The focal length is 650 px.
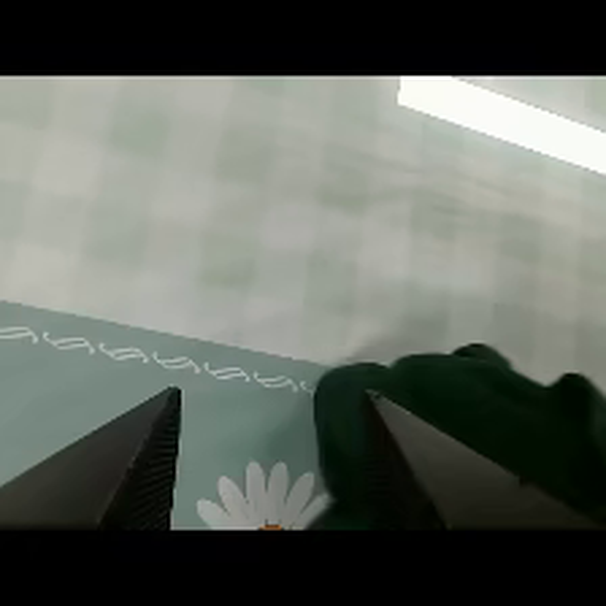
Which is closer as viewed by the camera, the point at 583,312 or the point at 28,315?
the point at 28,315

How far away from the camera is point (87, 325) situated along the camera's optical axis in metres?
0.42

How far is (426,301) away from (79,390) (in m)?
0.26

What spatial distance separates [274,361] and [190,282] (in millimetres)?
79

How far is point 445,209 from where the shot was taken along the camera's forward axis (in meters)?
0.51

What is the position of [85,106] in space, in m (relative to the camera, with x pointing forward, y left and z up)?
(0.444, 0.135, 0.141)

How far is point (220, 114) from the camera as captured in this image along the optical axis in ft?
1.55

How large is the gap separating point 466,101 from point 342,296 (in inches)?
8.17

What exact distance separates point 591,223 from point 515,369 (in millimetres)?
153

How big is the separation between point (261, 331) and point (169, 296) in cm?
6.7

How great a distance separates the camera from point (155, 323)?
0.43m

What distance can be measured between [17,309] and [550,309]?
1.310ft

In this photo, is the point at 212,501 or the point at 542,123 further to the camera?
the point at 542,123

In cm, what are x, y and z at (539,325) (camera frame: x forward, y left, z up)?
(51.8, -20.5, -1.0)

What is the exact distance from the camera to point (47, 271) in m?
0.41

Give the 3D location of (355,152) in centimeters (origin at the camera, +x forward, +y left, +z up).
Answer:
(50.0, -5.6, 12.4)

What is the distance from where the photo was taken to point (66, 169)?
16.99 inches

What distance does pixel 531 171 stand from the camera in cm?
54.5

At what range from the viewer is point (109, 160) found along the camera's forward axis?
441mm

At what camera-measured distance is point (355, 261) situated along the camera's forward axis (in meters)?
0.48
